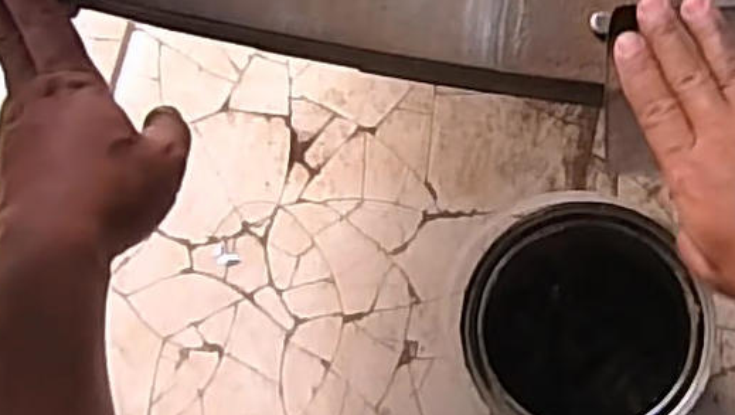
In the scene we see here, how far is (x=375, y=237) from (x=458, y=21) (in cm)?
29.0

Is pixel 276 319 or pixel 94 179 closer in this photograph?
pixel 94 179

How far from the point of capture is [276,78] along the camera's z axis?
76.2 cm

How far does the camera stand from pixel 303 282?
723 millimetres

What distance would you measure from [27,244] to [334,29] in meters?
0.182

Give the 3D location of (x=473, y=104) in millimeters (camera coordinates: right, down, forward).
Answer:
(88, -86, 721)

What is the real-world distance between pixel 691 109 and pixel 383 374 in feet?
1.190

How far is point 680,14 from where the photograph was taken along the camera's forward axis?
16.88 inches

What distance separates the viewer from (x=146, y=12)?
45.0cm

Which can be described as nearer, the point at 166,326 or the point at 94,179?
the point at 94,179

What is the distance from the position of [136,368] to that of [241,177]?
17.8cm

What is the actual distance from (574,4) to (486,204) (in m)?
0.272

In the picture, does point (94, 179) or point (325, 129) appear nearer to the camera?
point (94, 179)

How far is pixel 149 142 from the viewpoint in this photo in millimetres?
419

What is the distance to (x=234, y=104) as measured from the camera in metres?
0.764

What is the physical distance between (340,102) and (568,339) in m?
0.275

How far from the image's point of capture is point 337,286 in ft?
2.337

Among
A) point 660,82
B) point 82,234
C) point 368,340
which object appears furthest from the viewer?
point 368,340

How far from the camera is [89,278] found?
36.4 cm

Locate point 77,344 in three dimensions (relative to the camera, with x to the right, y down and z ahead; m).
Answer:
(-0.106, 0.051, 0.336)

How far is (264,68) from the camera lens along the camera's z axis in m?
0.767

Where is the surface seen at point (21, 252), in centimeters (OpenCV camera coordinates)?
(-13.2, 1.8, 35.5)

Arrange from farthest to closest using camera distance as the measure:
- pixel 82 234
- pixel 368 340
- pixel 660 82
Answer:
pixel 368 340, pixel 660 82, pixel 82 234
